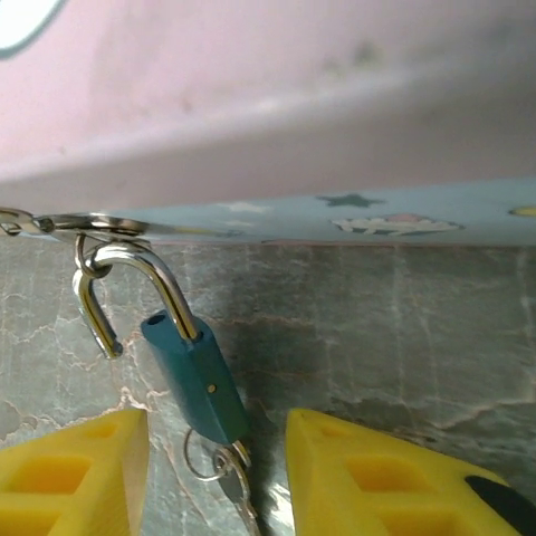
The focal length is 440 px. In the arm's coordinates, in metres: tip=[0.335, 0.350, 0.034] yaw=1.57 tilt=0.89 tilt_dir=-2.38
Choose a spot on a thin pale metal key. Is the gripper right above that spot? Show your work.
Thin pale metal key: pixel (232, 482)
Going straight down, the gripper lands at: (221, 427)
Gap right in the picture ~ -0.008 m (measured in the arm's xy plane; from this camera angle, the point appears right of the landing spot)
Gap up in the picture ~ -0.017 m
Picture right, in the arm's axes = (cos(yaw), sin(yaw)) = (cos(1.57), sin(1.57)) = (0.001, 1.000)
Picture up, in the arm's axes = (-sin(yaw), cos(yaw)) = (-1.000, 0.001)
Move = gap right * picture right + gap up * picture up = -0.008 * (0.001, 1.000) + (-0.017) * (-1.000, 0.001) = (0.017, -0.008) m
Goal = tip + move = (0.335, 0.350) + (0.017, -0.008) = (0.352, 0.342) m
Length of the move = sqrt(0.017**2 + (-0.008)**2) = 0.019 m
Lined up (within 0.02 m)? 0.019 < 0.02, so yes
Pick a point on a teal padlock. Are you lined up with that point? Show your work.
Teal padlock: pixel (193, 365)
Going straight down, the gripper lands at: (221, 427)
Gap right in the picture ~ 0.001 m
Gap up in the picture ~ 0.014 m
Picture right, in the arm's axes = (cos(yaw), sin(yaw)) = (cos(1.57), sin(1.57)) = (0.001, 1.000)
Picture up, in the arm's axes = (-sin(yaw), cos(yaw)) = (-1.000, 0.001)
Move = gap right * picture right + gap up * picture up = 0.001 * (0.001, 1.000) + 0.014 * (-1.000, 0.001) = (-0.014, 0.001) m
Goal = tip + move = (0.335, 0.350) + (-0.014, 0.001) = (0.321, 0.351) m
Length of the move = sqrt((-0.014)**2 + 0.001**2) = 0.014 m
Lined up (within 0.02 m)? 0.014 < 0.02, so yes
